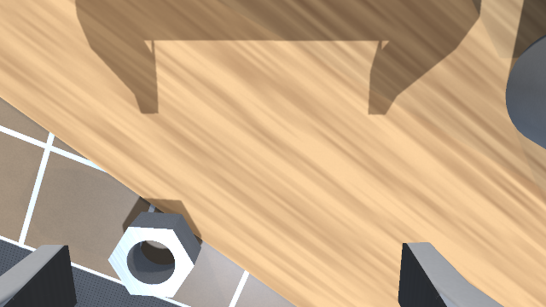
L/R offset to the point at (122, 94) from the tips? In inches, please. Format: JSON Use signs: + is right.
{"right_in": -2.2}
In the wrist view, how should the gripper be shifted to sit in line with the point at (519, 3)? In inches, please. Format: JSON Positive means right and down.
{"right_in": 4.2, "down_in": -2.7}
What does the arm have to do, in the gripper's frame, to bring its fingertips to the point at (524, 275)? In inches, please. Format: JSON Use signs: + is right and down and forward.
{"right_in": 4.9, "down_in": 1.9, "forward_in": 3.1}
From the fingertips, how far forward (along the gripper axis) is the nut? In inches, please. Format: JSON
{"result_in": 3.0}
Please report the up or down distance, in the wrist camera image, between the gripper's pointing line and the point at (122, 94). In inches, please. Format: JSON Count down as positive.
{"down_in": -1.3}
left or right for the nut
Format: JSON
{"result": "left"}
